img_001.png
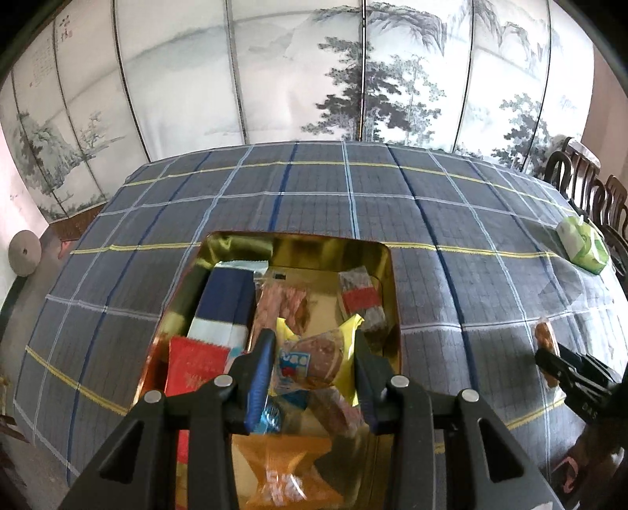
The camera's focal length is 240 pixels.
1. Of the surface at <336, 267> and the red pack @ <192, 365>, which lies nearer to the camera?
the red pack @ <192, 365>
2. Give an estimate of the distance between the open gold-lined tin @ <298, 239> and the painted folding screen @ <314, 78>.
846 millimeters
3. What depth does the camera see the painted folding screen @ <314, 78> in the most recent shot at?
697 millimeters
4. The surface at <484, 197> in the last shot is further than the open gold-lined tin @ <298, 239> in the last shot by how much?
132 millimeters
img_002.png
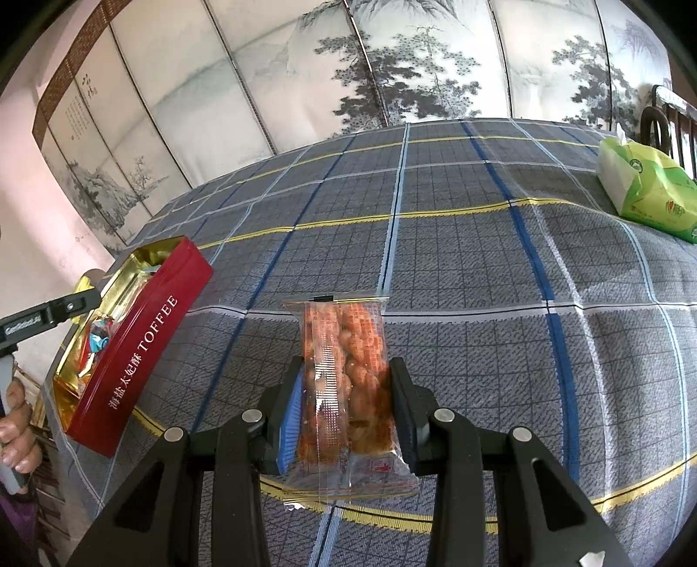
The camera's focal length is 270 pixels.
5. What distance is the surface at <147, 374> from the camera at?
185 millimeters
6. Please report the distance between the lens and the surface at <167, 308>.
210 millimeters
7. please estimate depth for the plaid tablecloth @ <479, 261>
165 millimeters
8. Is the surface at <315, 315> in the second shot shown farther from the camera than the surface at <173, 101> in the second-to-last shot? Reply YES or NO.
NO
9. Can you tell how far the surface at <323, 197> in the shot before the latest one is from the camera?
342 millimeters
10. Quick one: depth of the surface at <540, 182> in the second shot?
206 millimeters
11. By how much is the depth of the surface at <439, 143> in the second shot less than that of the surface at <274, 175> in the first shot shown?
62 millimeters
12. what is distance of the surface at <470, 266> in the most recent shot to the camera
164 millimeters
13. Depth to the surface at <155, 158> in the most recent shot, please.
995 millimeters
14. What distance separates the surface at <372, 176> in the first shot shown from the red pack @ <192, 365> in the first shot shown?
380 millimeters
